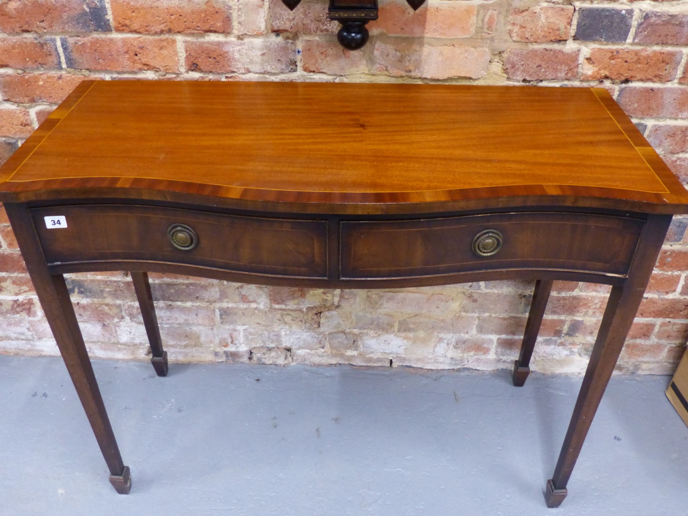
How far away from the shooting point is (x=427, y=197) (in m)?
0.88

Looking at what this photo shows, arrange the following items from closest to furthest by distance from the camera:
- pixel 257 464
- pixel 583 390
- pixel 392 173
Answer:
1. pixel 392 173
2. pixel 583 390
3. pixel 257 464

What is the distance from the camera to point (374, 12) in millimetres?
1181

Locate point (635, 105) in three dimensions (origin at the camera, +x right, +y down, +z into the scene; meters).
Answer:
(0.66, -0.35, 1.34)

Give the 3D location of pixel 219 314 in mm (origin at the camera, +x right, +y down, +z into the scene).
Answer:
(-359, 161, 1698)

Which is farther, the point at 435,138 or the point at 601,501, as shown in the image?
the point at 601,501

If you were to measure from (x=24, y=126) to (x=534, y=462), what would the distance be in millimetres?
1510

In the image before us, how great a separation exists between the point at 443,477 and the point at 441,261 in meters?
0.71

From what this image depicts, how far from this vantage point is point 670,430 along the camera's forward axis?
1583mm

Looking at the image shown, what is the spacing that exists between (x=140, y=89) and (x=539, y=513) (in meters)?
1.31

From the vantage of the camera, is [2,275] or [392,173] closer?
[392,173]

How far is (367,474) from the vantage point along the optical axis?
1.47 m

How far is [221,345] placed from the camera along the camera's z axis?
5.76ft

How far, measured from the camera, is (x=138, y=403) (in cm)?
164

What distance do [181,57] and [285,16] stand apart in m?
0.25

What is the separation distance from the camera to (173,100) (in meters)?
1.20

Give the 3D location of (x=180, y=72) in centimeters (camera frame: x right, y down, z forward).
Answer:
(-38, -43, 136)

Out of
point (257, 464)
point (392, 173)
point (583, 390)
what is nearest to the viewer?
point (392, 173)

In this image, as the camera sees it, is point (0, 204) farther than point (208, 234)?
Yes

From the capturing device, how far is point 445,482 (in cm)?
145

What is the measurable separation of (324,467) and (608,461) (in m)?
0.72

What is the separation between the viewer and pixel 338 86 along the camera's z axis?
1273 mm

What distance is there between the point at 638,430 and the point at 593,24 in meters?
1.04
